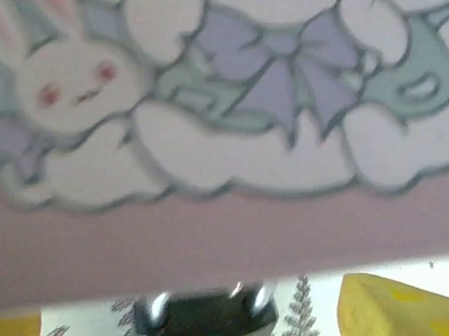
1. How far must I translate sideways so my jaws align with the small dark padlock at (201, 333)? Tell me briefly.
3 mm right, roughly.
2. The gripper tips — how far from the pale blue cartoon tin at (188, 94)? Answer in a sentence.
The fingertips are 59 mm from the pale blue cartoon tin at (188, 94).
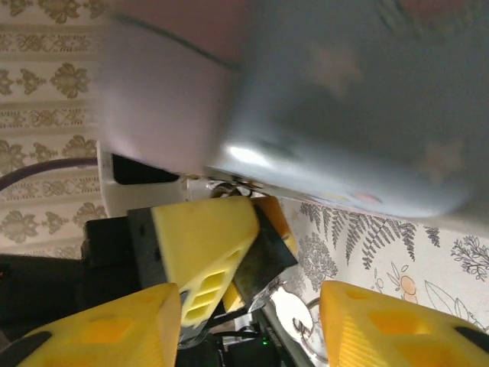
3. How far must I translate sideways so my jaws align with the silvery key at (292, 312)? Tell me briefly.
53 mm right, roughly.
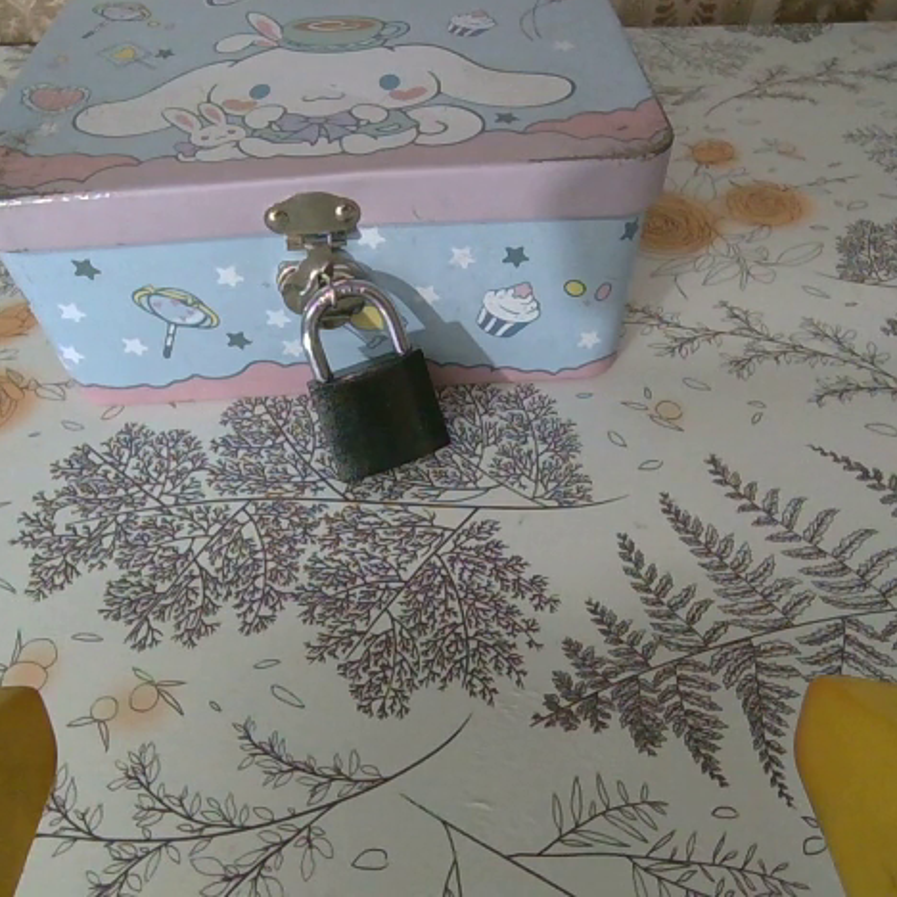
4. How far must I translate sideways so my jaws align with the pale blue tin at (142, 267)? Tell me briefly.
70 mm left, roughly.
